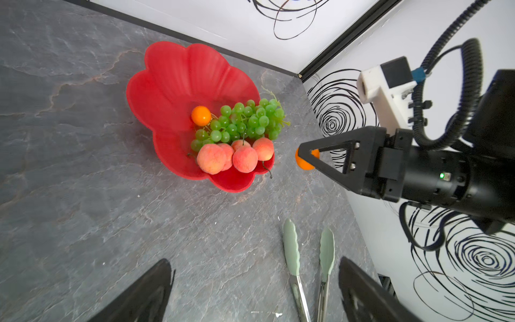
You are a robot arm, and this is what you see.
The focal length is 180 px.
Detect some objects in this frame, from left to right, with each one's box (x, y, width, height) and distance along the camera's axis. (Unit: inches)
1. red bowl: [126, 42, 141, 151]; 12.0 in
2. green grape bunch: [191, 90, 99, 62]; 12.6 in
3. peach: [197, 144, 30, 31]; 9.9 in
4. peach: [217, 143, 17, 28]; 11.7 in
5. peach: [232, 146, 26, 27]; 11.3 in
6. peach: [252, 137, 22, 24]; 12.5 in
7. green tongs: [283, 219, 51, 103]; 13.3 in

